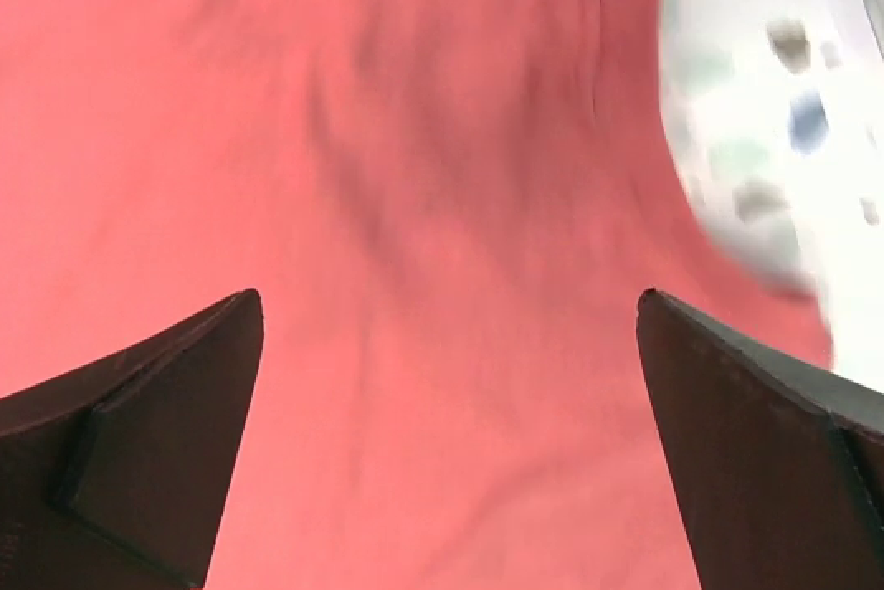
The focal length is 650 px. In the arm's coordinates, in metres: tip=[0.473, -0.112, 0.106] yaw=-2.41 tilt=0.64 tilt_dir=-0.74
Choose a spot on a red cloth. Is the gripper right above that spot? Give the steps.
Red cloth: at (326, 65)
Where the gripper would land: (469, 218)
Error right in the image ≈ -0.049 m
Error up in the image ≈ 0.055 m
Image right, in the arm's axes = (cos(yaw), sin(yaw)) = (cos(-2.41), sin(-2.41)) = (-0.744, -0.668)
Image up, in the arm's axes = (-sin(yaw), cos(yaw)) = (0.668, -0.744)
Move = error right × image right + error up × image up = -0.049 × (-0.744, -0.668) + 0.055 × (0.668, -0.744) = (0.073, -0.008) m
Target = tip + move = (0.473, -0.112) + (0.073, -0.008) = (0.546, -0.120) m
Length of the move = √(0.073² + (-0.008)²) = 0.073 m
Lined up (within 0.02 m)? 0.073 ≥ 0.02, so no
